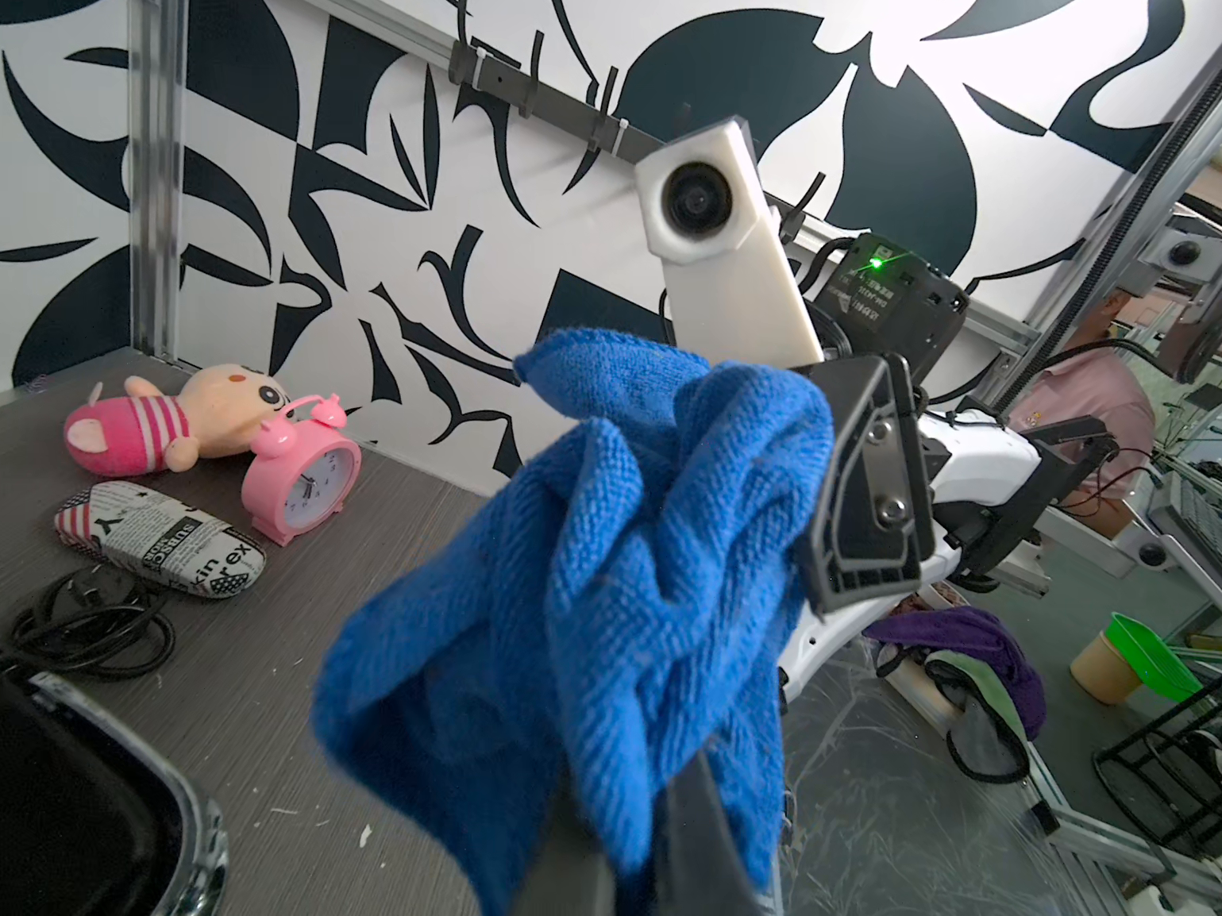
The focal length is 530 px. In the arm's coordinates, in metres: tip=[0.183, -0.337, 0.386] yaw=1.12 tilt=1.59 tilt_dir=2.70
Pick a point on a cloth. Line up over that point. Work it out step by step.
Cloth: at (589, 592)
Where the gripper would land: (622, 723)
Offset right in the image ≈ -0.018 m
Offset up in the image ≈ -0.010 m (measured in the arm's xy plane; from this camera angle, the point appears above the landing spot)
Image right, in the arm's axes = (cos(yaw), sin(yaw)) = (cos(1.12), sin(1.12)) = (0.436, 0.900)
Image up, in the arm's axes = (-sin(yaw), cos(yaw)) = (-0.900, 0.436)
Move = offset right × image right + offset up × image up = -0.018 × (0.436, 0.900) + (-0.010) × (-0.900, 0.436) = (0.001, -0.021) m
New position = tip + move = (0.183, -0.337) + (0.001, -0.021) = (0.184, -0.358) m
Distance to move = √(0.001² + (-0.021)²) = 0.021 m
Lined up before the move (within 0.02 m)? 0.021 ≥ 0.02, so no
